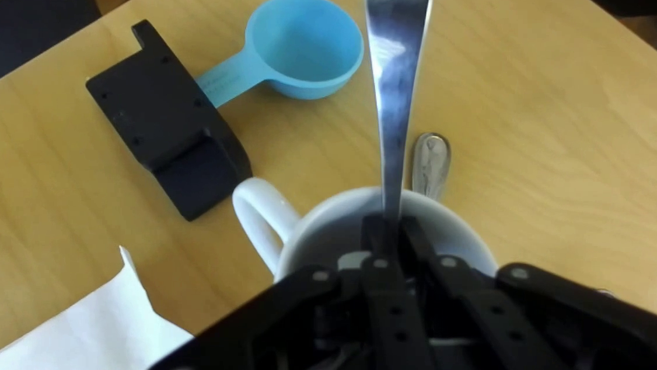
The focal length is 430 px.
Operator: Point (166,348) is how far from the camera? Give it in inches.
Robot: 8.0 in
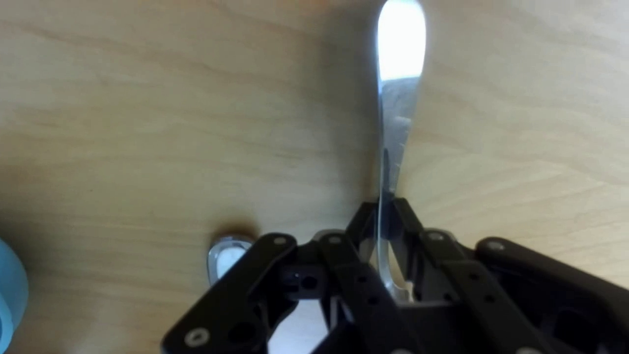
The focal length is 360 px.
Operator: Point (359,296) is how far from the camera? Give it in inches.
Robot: 3.6 in
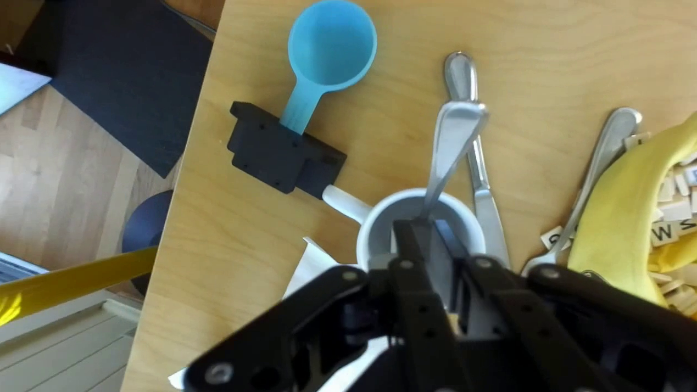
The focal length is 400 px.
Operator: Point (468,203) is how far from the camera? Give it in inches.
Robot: 13.8 in
